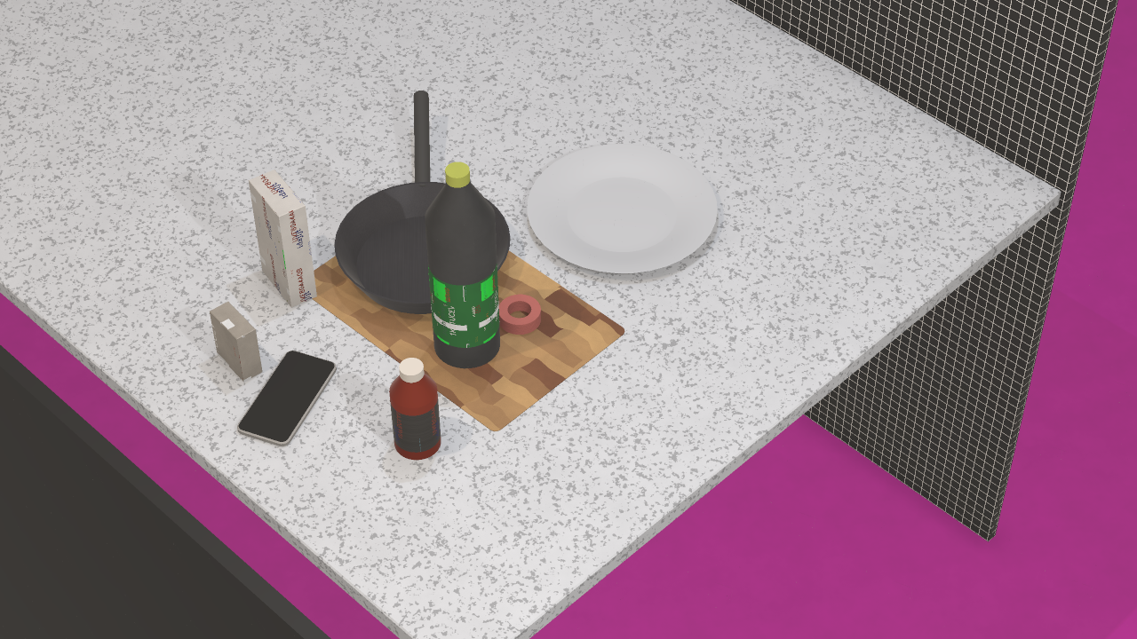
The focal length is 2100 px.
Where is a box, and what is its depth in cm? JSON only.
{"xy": [235, 341], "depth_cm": 268.8}
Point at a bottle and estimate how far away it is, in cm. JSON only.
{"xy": [415, 412], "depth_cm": 258.3}
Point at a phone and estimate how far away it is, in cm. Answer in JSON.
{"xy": [287, 398], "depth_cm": 271.0}
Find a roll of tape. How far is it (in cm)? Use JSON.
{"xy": [520, 323], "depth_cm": 278.6}
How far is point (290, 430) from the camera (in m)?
2.672
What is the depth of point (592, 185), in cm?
299.9
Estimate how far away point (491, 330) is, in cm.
272.8
